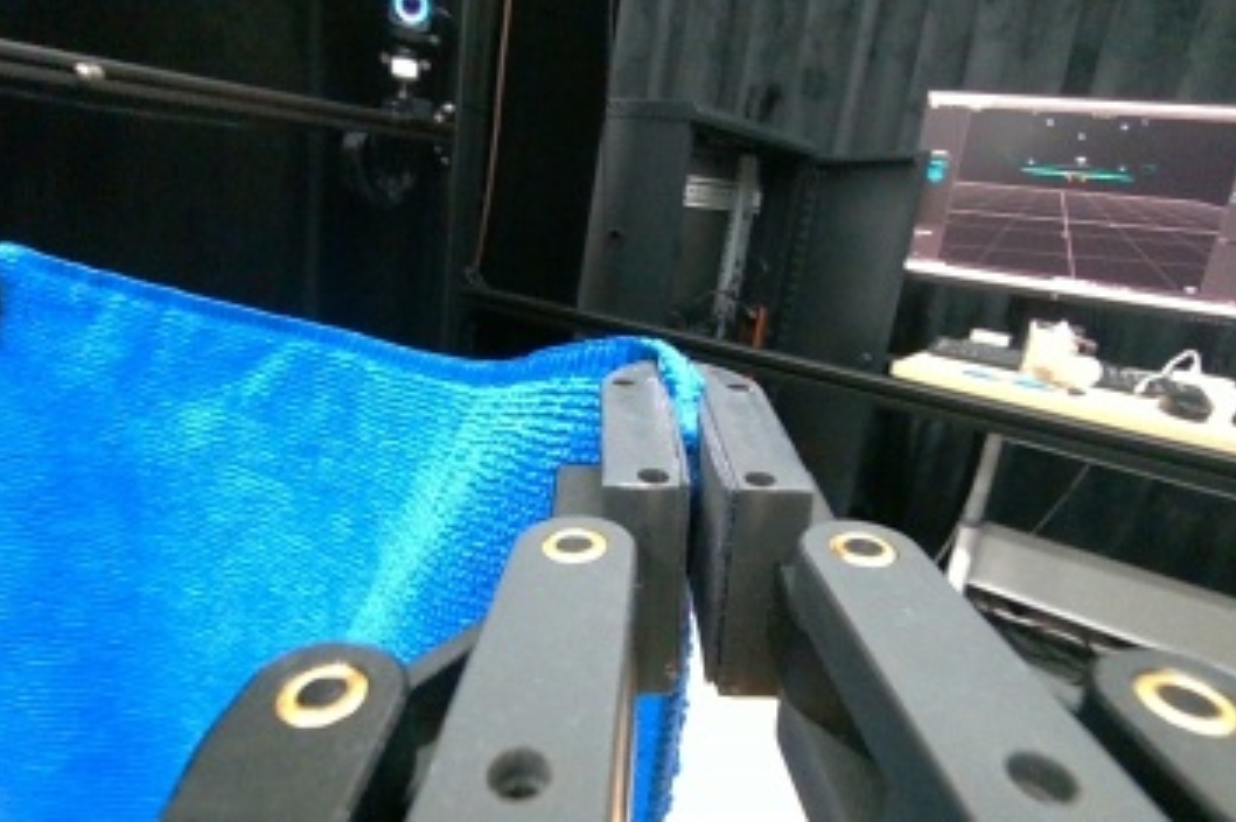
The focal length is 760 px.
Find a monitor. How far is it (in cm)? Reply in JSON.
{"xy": [1104, 201], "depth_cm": 138.1}
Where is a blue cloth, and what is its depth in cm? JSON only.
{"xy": [85, 575], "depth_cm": 21.2}
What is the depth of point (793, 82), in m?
2.103
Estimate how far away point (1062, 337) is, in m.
1.190
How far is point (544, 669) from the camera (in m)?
0.056
